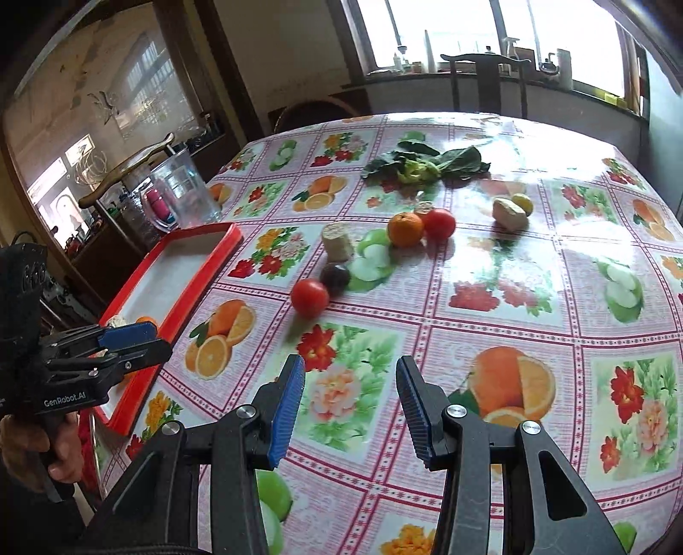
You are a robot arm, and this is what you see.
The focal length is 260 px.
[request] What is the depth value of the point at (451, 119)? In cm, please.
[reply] 36.7 cm
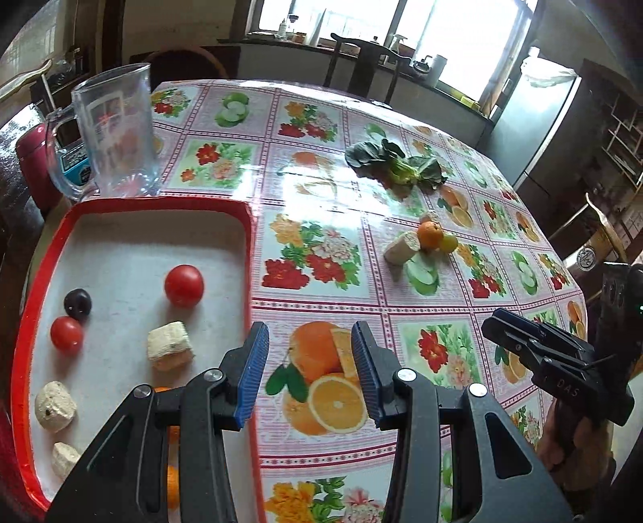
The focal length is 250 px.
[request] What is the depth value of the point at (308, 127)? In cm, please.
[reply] 34.9 cm
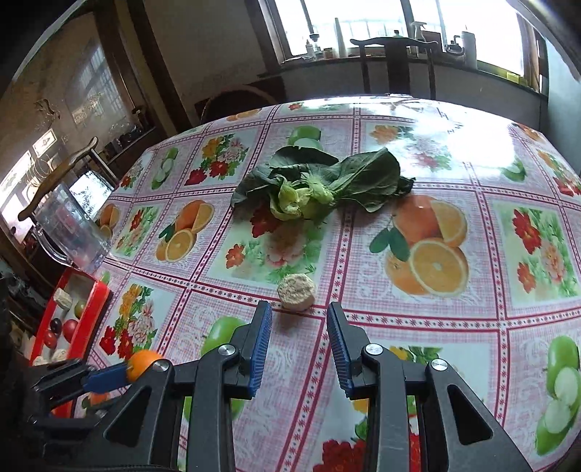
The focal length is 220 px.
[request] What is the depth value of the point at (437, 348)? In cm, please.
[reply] 10.5 cm
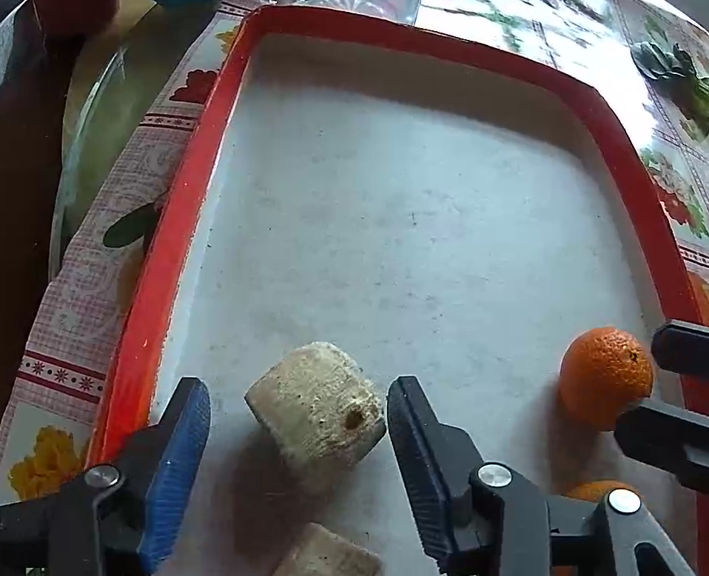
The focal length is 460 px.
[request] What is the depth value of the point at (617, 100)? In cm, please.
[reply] 29.5 cm
